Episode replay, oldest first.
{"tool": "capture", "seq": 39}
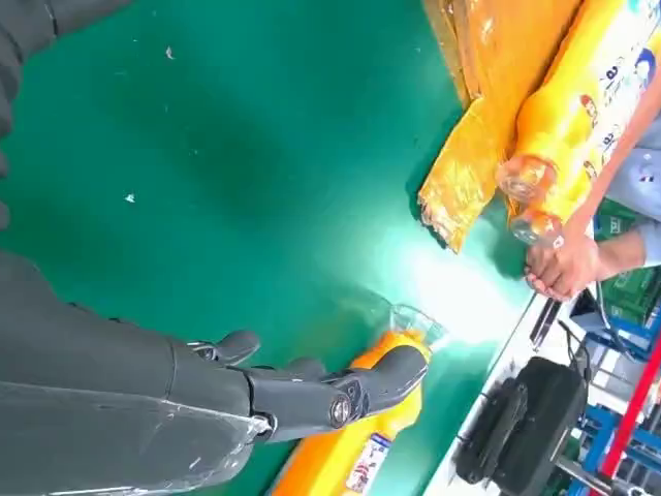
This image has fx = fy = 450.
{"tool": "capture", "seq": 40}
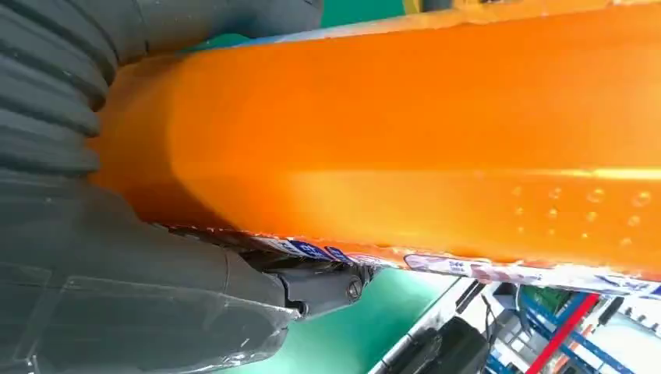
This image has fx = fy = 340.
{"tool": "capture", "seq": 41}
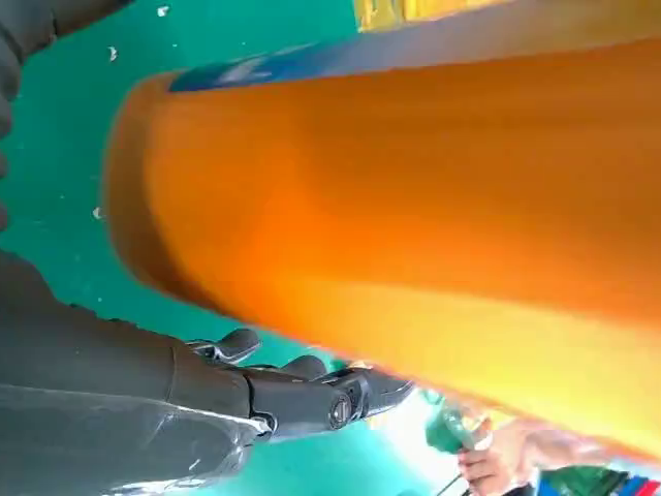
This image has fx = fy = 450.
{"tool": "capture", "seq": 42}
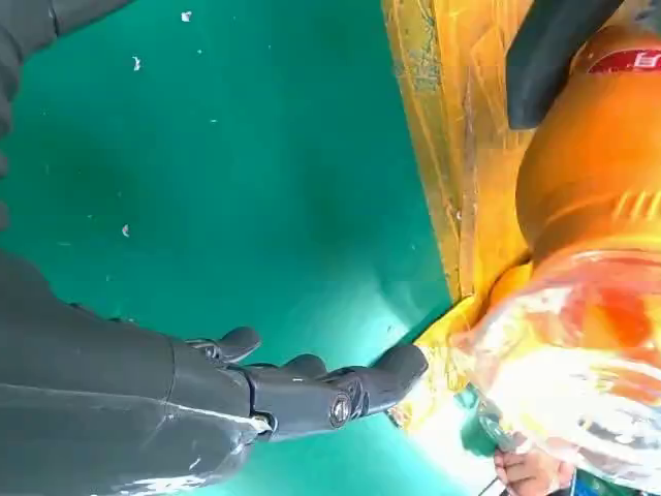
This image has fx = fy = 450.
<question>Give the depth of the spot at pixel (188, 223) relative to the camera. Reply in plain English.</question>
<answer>By my estimate, the spot at pixel (188, 223) is 23.3 cm from the camera.</answer>
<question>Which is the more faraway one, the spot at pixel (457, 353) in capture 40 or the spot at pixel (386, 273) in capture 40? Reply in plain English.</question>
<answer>Of the spot at pixel (457, 353) in capture 40 and the spot at pixel (386, 273) in capture 40, the more distant from the viewpoint is the spot at pixel (457, 353) in capture 40.</answer>
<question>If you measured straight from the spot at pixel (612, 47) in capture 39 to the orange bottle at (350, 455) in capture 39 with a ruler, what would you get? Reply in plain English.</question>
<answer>distance from the spot at pixel (612, 47) in capture 39 to the orange bottle at (350, 455) in capture 39 is roughly 48.0 cm</answer>
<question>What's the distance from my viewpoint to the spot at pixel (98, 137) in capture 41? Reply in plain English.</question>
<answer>The spot at pixel (98, 137) in capture 41 appears at a camera distance of 21.0 cm.</answer>
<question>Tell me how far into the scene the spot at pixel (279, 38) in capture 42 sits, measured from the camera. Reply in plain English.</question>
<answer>The range from the camera to the spot at pixel (279, 38) in capture 42 is 22.1 cm.</answer>
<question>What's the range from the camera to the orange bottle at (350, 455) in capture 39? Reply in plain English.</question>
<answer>The distance between the lens and the orange bottle at (350, 455) in capture 39 is 36.5 cm.</answer>
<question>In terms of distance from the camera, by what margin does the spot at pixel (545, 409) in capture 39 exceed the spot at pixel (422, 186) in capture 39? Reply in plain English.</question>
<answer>Along the depth axis, the spot at pixel (545, 409) in capture 39 lies beyond the spot at pixel (422, 186) in capture 39 by 37.2 cm.</answer>
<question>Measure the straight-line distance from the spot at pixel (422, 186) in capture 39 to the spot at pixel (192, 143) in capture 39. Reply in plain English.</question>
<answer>Measured point to point, the spot at pixel (422, 186) in capture 39 and the spot at pixel (192, 143) in capture 39 are 23.3 cm apart.</answer>
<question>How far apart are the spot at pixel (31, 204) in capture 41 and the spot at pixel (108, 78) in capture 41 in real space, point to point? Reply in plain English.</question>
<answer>The distance of the spot at pixel (31, 204) in capture 41 from the spot at pixel (108, 78) in capture 41 is about 7.0 cm.</answer>
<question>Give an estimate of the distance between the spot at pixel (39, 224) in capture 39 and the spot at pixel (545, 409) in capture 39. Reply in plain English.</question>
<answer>The vector from the spot at pixel (39, 224) in capture 39 to the spot at pixel (545, 409) in capture 39 has a length of 83.0 cm.</answer>
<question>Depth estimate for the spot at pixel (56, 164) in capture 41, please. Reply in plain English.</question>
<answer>The distance from the camera to the spot at pixel (56, 164) in capture 41 is 20.4 cm.</answer>
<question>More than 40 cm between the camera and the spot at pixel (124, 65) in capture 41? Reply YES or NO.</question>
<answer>NO</answer>
